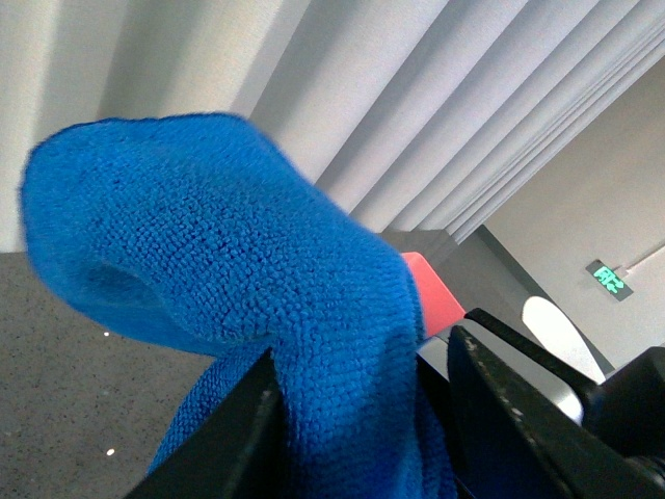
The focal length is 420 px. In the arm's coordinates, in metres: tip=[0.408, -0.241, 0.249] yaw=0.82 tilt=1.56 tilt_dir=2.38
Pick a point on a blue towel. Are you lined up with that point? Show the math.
Blue towel: at (177, 229)
Going straight down, the gripper lands at: (368, 343)
Offset right in the picture ~ -0.052 m
Offset up in the picture ~ 0.009 m
Picture right, in the arm's axes = (cos(yaw), sin(yaw)) = (cos(0.82), sin(0.82)) = (0.682, 0.731)
Picture up, in the arm's axes = (-sin(yaw), cos(yaw)) = (-0.731, 0.682)
Move = offset right * picture right + offset up * picture up = -0.052 * (0.682, 0.731) + 0.009 * (-0.731, 0.682) = (-0.042, -0.032) m
New position = tip + move = (0.408, -0.241) + (-0.042, -0.032) = (0.366, -0.273) m
Length of the move = sqrt((-0.042)**2 + (-0.032)**2) = 0.053 m
Lined up (within 0.02 m)? 0.053 >= 0.02, so no
